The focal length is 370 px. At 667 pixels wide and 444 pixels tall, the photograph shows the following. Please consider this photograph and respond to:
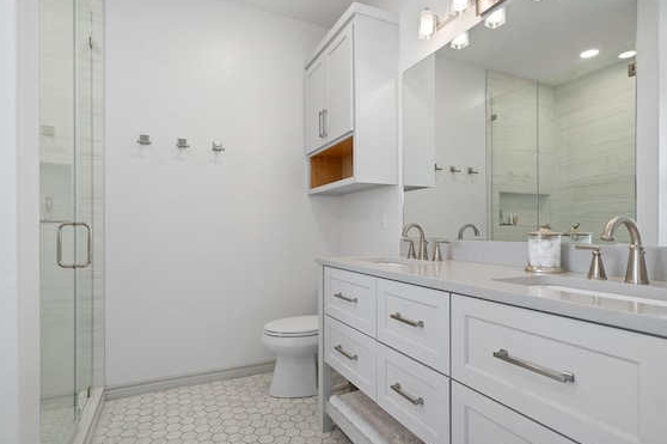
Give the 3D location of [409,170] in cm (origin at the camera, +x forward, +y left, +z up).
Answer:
(211, -44, 30)

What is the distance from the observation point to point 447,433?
100 centimetres

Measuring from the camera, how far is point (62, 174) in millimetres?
1615

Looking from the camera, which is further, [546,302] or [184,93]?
[184,93]

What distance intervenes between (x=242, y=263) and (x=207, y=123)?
3.20 ft

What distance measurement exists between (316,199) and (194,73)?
1.18m

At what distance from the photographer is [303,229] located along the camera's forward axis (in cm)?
276

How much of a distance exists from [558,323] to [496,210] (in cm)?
95

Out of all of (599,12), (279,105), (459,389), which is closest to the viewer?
(459,389)

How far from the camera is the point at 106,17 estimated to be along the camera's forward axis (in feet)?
7.35

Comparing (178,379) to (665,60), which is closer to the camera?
(665,60)

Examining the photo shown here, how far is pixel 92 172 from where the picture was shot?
213 cm

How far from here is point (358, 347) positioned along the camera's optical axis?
1492mm

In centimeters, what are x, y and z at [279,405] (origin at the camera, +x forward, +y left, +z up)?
(210, 31, -106)

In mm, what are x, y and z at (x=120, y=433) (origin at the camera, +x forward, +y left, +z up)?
(1819, 1059, -1052)

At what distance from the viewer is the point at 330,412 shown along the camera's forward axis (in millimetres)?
1737

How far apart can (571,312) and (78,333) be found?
2.06 m

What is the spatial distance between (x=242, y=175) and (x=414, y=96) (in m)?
1.27

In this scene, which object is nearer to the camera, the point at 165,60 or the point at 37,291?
the point at 37,291

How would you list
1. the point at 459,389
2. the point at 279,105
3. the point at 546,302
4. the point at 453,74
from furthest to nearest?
1. the point at 279,105
2. the point at 453,74
3. the point at 459,389
4. the point at 546,302

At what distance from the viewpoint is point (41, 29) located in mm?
1376

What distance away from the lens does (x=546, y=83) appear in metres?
1.37

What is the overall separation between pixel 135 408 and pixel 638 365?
2349mm
